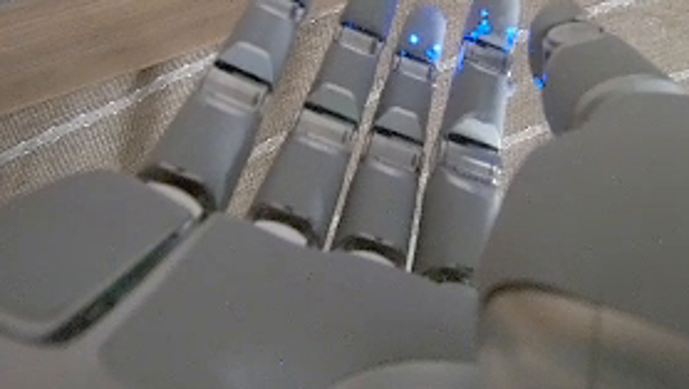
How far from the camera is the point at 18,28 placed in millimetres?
427

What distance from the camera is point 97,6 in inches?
16.96

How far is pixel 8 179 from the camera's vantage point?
63.7cm

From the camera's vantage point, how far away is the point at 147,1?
1.477 ft

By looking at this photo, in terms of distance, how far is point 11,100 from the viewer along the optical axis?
580mm

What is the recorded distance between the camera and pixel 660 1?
65.6 cm

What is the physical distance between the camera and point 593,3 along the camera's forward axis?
65.2 cm
